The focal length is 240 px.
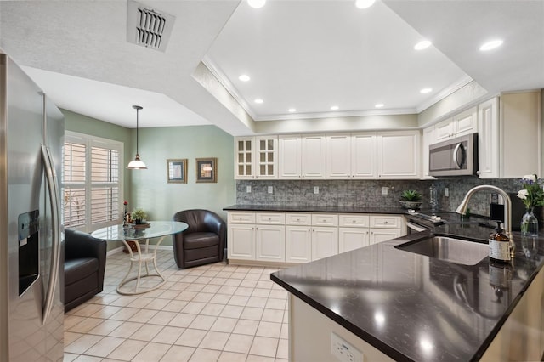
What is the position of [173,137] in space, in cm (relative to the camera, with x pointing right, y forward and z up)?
(-202, 499, 90)

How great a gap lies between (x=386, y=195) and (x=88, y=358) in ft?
14.0

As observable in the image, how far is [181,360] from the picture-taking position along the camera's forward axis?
1.88 m

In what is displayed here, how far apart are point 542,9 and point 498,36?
0.22 meters

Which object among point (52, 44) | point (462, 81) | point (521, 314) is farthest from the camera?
point (462, 81)

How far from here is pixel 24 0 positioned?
115cm

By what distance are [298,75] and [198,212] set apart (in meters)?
3.09

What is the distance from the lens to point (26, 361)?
1.09 metres

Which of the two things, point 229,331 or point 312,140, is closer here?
point 229,331

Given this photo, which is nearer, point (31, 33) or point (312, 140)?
point (31, 33)

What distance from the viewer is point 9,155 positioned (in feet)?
3.15

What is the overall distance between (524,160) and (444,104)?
3.49ft

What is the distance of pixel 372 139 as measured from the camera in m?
3.92

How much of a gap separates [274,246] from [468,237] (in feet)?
8.60

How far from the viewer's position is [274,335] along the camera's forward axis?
2.18 metres

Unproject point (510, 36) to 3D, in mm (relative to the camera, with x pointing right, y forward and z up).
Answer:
(1420, 1446, 858)

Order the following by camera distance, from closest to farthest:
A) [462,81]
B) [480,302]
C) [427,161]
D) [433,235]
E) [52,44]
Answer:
[480,302]
[52,44]
[433,235]
[462,81]
[427,161]

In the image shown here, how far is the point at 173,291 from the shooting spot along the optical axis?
10.0ft

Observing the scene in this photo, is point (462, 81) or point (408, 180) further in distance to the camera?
point (408, 180)

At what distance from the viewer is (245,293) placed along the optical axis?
3021mm

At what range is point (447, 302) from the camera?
0.88 metres

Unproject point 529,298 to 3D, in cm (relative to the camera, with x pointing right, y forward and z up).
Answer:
(139, 131, -64)

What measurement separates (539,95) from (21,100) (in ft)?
12.5
